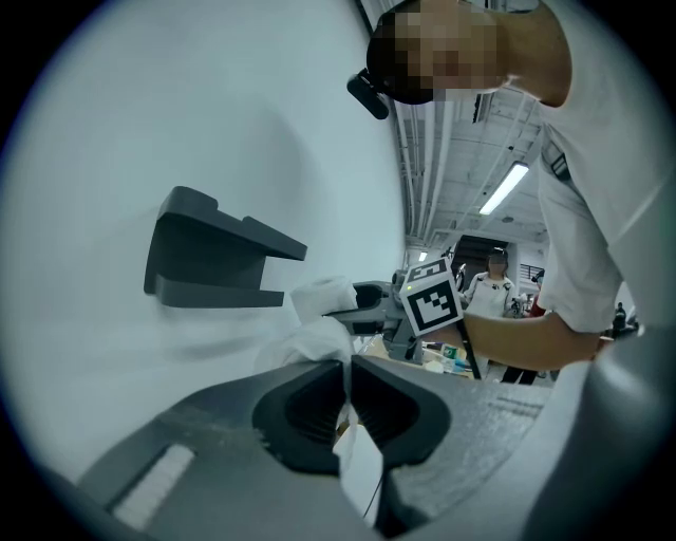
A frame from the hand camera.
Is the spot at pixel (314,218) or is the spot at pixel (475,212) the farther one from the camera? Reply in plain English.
Between the spot at pixel (314,218) and the spot at pixel (475,212), the greater distance from the camera belongs to the spot at pixel (475,212).
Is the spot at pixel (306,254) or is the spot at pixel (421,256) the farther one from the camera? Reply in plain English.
Between the spot at pixel (306,254) and the spot at pixel (421,256), the greater distance from the camera belongs to the spot at pixel (421,256).
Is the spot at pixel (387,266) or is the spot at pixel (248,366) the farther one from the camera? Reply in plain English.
Between the spot at pixel (387,266) and the spot at pixel (248,366), the greater distance from the camera belongs to the spot at pixel (387,266).
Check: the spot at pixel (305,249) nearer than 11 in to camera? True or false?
true
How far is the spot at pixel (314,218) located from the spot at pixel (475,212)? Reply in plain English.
distance from the spot at pixel (314,218) to the spot at pixel (475,212) is roughly 127.2 in
